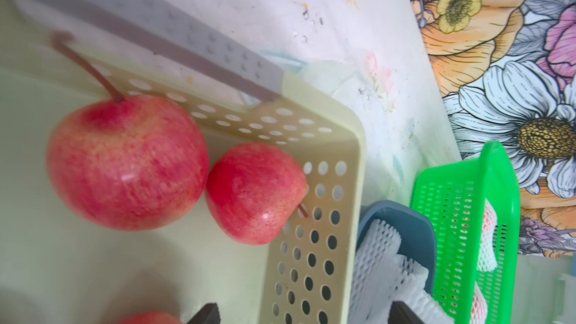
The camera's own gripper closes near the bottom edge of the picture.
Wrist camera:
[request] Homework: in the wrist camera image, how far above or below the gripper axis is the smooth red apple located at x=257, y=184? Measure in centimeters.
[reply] 3.5 centimetres up
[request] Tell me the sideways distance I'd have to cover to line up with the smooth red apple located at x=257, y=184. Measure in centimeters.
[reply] 2.7 centimetres to the left
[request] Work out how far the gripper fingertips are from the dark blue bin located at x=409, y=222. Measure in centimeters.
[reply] 19.2 centimetres
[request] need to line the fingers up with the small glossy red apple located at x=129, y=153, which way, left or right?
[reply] Left
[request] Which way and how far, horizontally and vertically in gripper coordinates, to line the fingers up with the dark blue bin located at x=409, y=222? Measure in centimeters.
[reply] 11.3 centimetres to the right, 5.6 centimetres down
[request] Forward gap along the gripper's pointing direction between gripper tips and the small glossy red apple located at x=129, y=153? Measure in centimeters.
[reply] 2.6 centimetres
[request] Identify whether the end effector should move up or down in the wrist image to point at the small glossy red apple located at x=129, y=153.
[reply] Up
